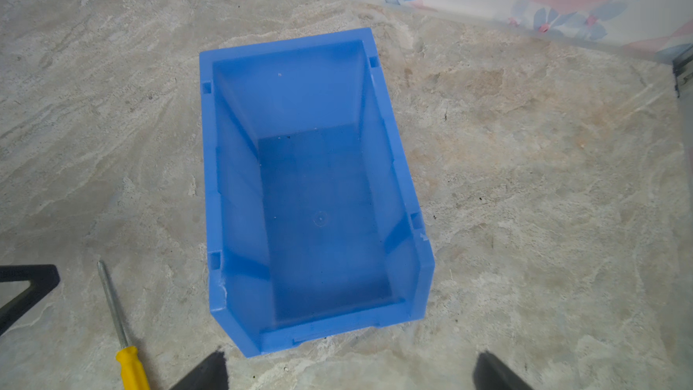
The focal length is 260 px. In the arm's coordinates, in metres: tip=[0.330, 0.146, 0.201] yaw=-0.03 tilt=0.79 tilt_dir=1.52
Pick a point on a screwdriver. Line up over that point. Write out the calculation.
Screwdriver: pixel (133, 372)
Where the gripper would land: (347, 334)
Error right in the picture ≈ -0.203 m
Error up in the picture ≈ -0.033 m
Picture right, in the arm's axes = (cos(yaw), sin(yaw)) = (cos(-0.03), sin(-0.03)) = (1.000, -0.030)
Picture up, in the arm's axes = (-sin(yaw), cos(yaw)) = (0.030, 1.000)
Move = error right · picture right + error up · picture up = -0.203 · (1.000, -0.030) + (-0.033) · (0.030, 1.000) = (-0.204, -0.027) m
New position = tip + move = (0.330, 0.146) + (-0.204, -0.027) = (0.126, 0.119) m
Length of the move = √((-0.204)² + (-0.027)²) = 0.206 m
Lined up already (within 0.02 m)? 0.206 ≥ 0.02, so no
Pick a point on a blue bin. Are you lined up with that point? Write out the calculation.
Blue bin: pixel (320, 257)
Where the gripper would land: (347, 334)
Error right in the picture ≈ -0.029 m
Error up in the picture ≈ 0.070 m
Picture right, in the arm's axes = (cos(yaw), sin(yaw)) = (cos(-0.03), sin(-0.03)) = (1.000, -0.030)
Picture up, in the arm's axes = (-sin(yaw), cos(yaw)) = (0.030, 1.000)
Move = error right · picture right + error up · picture up = -0.029 · (1.000, -0.030) + 0.070 · (0.030, 1.000) = (-0.027, 0.071) m
New position = tip + move = (0.330, 0.146) + (-0.027, 0.071) = (0.303, 0.217) m
Length of the move = √((-0.027)² + 0.071²) = 0.076 m
Lined up (within 0.02 m)? 0.076 ≥ 0.02, so no
